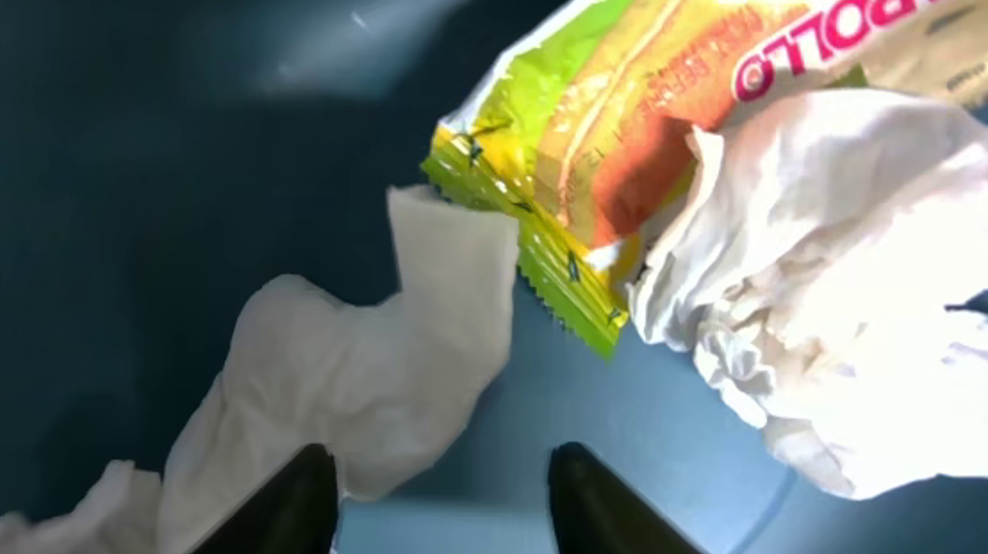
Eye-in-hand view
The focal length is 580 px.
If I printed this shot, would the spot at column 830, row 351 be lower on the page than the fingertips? No.
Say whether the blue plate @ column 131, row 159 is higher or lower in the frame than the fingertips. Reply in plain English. In the frame, the blue plate @ column 131, row 159 appears higher than the fingertips.
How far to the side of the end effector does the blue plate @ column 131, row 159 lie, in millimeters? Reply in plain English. The lateral move that lines the hand up with the blue plate @ column 131, row 159 is 55 mm to the left.
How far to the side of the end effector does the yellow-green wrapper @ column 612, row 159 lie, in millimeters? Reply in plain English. The lateral move that lines the hand up with the yellow-green wrapper @ column 612, row 159 is 30 mm to the right.
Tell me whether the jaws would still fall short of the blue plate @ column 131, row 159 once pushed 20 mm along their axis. yes
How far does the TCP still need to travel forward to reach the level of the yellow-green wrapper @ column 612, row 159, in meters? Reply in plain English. Along where the gripper points, the separation between its tips and the yellow-green wrapper @ column 612, row 159 is 0.024 m.
